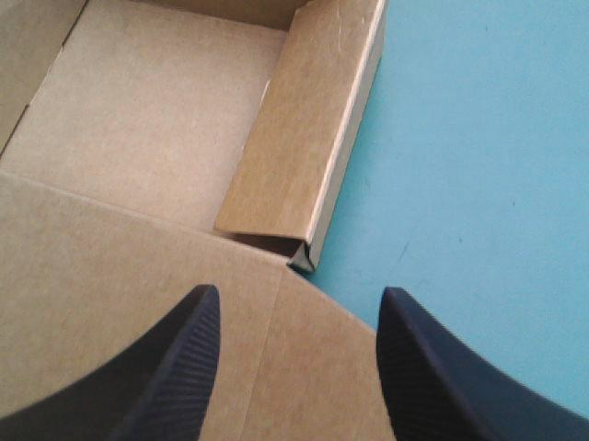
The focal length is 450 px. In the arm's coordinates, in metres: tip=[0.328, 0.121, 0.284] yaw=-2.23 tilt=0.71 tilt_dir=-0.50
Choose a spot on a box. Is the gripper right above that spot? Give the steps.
Box: pixel (179, 146)
Going straight down, the gripper lands at: (320, 335)
Gap right in the picture ≈ -0.109 m
Gap up in the picture ≈ 0.136 m
Picture right, in the arm's axes = (cos(yaw), sin(yaw)) = (cos(-2.23), sin(-2.23)) = (-0.612, -0.790)
Picture up, in the arm's axes = (-sin(yaw), cos(yaw)) = (0.790, -0.612)
Move = gap right × picture right + gap up × picture up = -0.109 × (-0.612, -0.790) + 0.136 × (0.790, -0.612) = (0.174, 0.003) m
New position = tip + move = (0.328, 0.121) + (0.174, 0.003) = (0.502, 0.124) m
Length of the move = √(0.174² + 0.003²) = 0.174 m
Lined up (within 0.02 m)? 0.174 ≥ 0.02, so no
